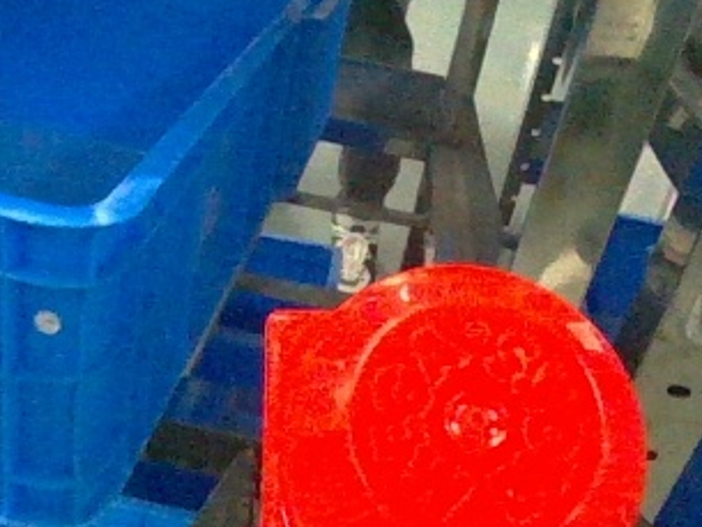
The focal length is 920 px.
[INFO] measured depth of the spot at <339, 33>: 0.88 m
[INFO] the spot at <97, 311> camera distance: 0.36 m
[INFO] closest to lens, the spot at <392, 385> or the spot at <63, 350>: The spot at <392, 385>
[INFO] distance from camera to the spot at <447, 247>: 0.76 m
